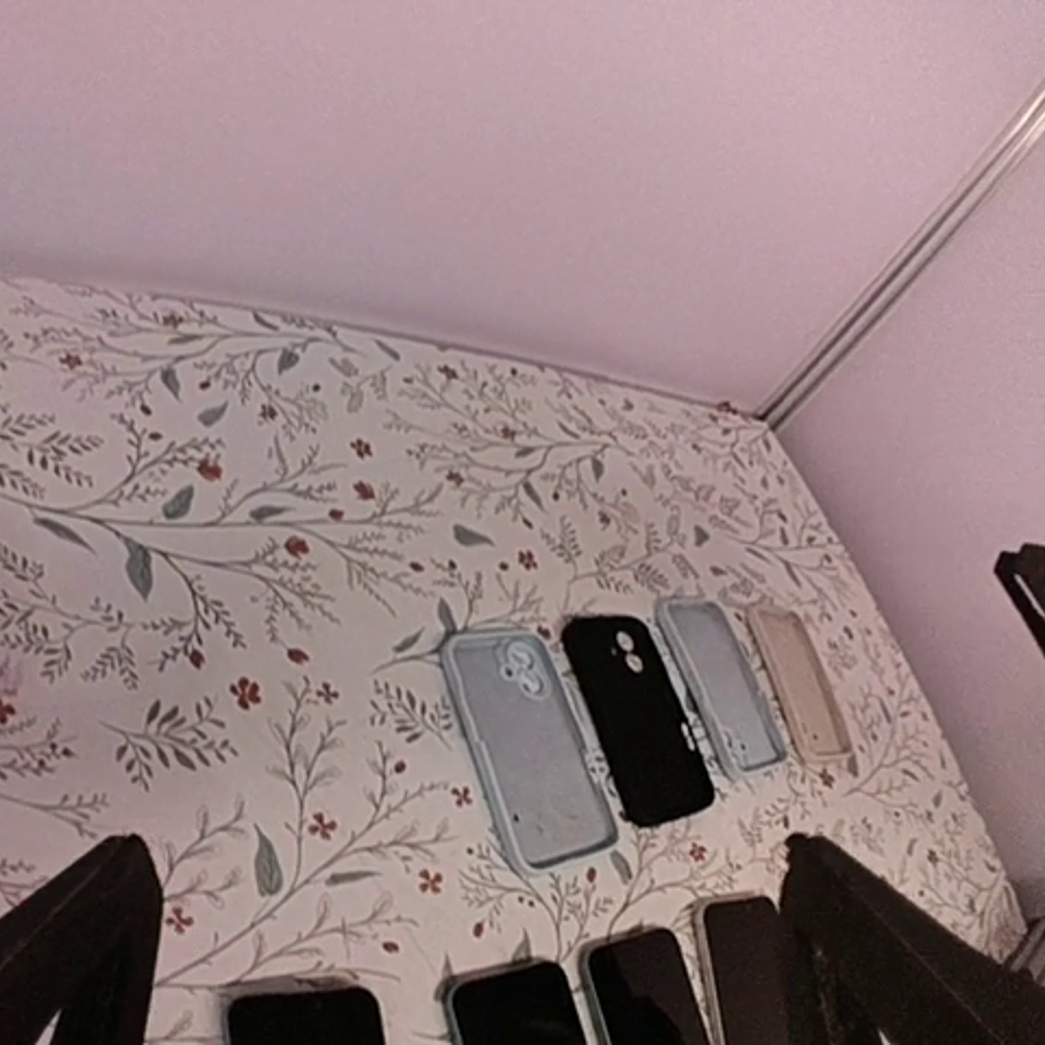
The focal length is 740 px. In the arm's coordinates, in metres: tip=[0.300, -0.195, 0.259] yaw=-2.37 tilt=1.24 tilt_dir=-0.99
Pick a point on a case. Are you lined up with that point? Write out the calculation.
Case: pixel (549, 810)
Going straight down, the gripper lands at: (178, 989)
Error right in the picture ≈ 0.189 m
Error up in the picture ≈ 0.123 m
Picture right, in the arm's axes = (cos(yaw), sin(yaw)) = (cos(-2.37), sin(-2.37)) = (-0.717, -0.697)
Picture up, in the arm's axes = (-sin(yaw), cos(yaw)) = (0.697, -0.717)
Move = error right × picture right + error up × picture up = 0.189 × (-0.717, -0.697) + 0.123 × (0.697, -0.717) = (-0.050, -0.220) m
Goal = tip + move = (0.300, -0.195) + (-0.050, -0.220) = (0.250, -0.415) m
Length of the move = √((-0.050)² + (-0.220)²) = 0.226 m
Lined up (within 0.02 m)? 0.226 ≥ 0.02, so no
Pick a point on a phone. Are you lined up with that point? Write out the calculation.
Phone: pixel (656, 763)
Going straight down, the gripper lands at: (178, 989)
Error right in the picture ≈ 0.273 m
Error up in the picture ≈ 0.166 m
Picture right, in the arm's axes = (cos(yaw), sin(yaw)) = (cos(-2.37), sin(-2.37)) = (-0.717, -0.697)
Picture up, in the arm's axes = (-sin(yaw), cos(yaw)) = (0.697, -0.717)
Move = error right × picture right + error up × picture up = 0.273 × (-0.717, -0.697) + 0.166 × (0.697, -0.717) = (-0.080, -0.309) m
Goal = tip + move = (0.300, -0.195) + (-0.080, -0.309) = (0.220, -0.504) m
Length of the move = √((-0.080)² + (-0.309)²) = 0.319 m
Lined up (within 0.02 m)? 0.319 ≥ 0.02, so no
